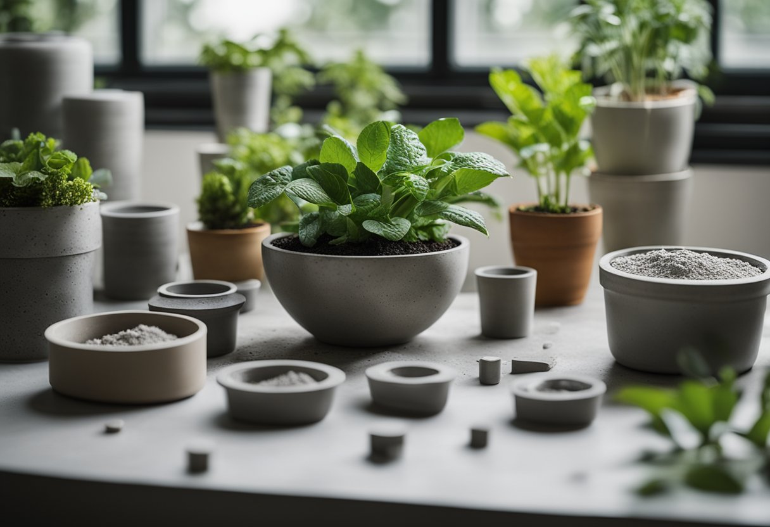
distance the potted green plant located at [376, 232] to the round concrete container located at [365, 292] (m)	0.06
longest side of the white bowl with powder located at [127, 356] (m)	0.14
the potted green plant located at [376, 232] distance to camera (m)	1.43
longest extent of the round concrete container located at [365, 292] (m)	0.18
the potted green plant located at [376, 232] width estimate (m)	0.25
the small concrete cup located at [506, 299] real width (m)	0.06
